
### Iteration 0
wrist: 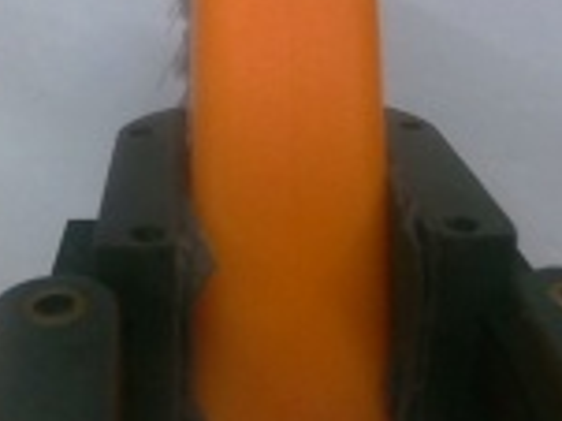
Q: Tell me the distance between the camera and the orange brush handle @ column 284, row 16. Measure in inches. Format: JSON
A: {"estimate_in": 3.4}

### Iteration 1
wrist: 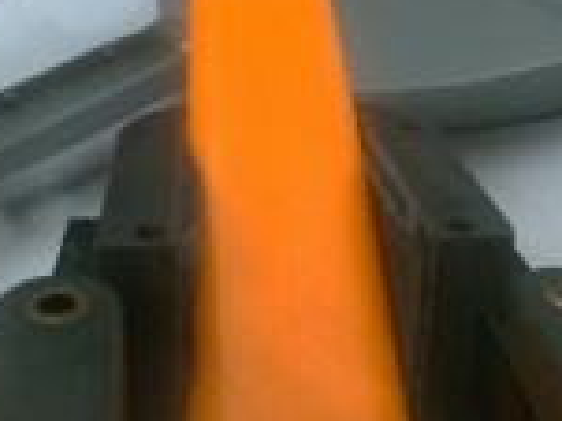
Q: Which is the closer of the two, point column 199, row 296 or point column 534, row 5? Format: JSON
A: {"estimate": "point column 199, row 296"}
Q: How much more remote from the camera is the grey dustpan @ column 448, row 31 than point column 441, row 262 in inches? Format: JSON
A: {"estimate_in": 7.7}
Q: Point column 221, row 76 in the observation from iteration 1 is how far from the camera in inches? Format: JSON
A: {"estimate_in": 3.5}
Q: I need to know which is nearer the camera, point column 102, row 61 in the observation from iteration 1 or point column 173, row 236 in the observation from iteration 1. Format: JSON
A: {"estimate": "point column 173, row 236 in the observation from iteration 1"}
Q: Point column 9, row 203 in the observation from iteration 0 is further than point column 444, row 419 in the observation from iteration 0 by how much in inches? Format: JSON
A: {"estimate_in": 3.7}
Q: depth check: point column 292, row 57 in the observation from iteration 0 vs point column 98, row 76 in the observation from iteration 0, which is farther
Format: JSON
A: {"estimate": "point column 98, row 76 in the observation from iteration 0"}
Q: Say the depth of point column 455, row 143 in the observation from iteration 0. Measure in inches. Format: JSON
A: {"estimate_in": 7.9}
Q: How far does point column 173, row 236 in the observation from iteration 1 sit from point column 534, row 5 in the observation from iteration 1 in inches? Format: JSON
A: {"estimate_in": 8.9}
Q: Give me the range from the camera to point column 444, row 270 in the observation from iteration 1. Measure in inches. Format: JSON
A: {"estimate_in": 3.0}
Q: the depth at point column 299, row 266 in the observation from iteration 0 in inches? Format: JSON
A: {"estimate_in": 3.4}
